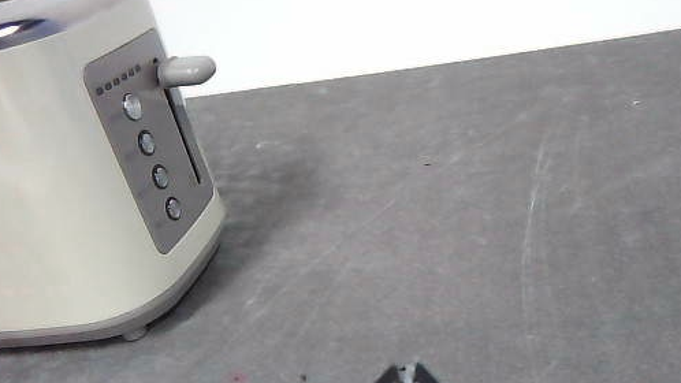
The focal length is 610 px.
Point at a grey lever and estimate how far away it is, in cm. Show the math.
Location: (186, 70)
Endpoints: (157, 72), (215, 72)
Span in pixels = 215 - 157 = 58 px
Physical span: about 3.2 cm
Depth = focal length * physical span / span in pixels = 610 * 3.2 / 58 = 33.7 cm
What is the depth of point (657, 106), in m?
0.54
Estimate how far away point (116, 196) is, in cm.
32.4
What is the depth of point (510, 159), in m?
0.50
